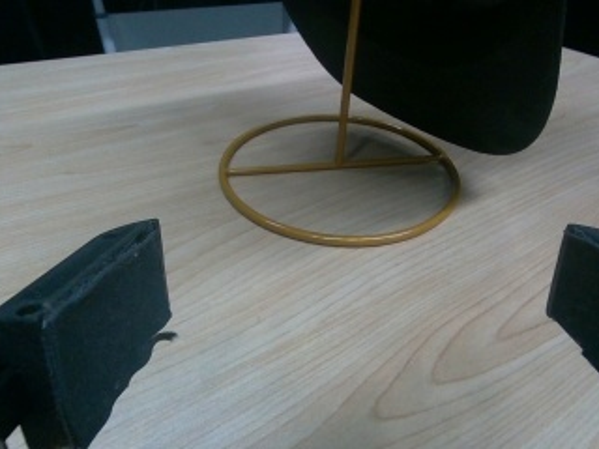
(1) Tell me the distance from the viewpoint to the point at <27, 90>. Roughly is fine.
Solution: 377mm.
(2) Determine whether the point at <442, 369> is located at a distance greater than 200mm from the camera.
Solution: No.
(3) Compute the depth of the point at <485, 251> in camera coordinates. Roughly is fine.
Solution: 215mm.
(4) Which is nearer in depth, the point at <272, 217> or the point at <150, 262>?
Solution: The point at <150, 262>.
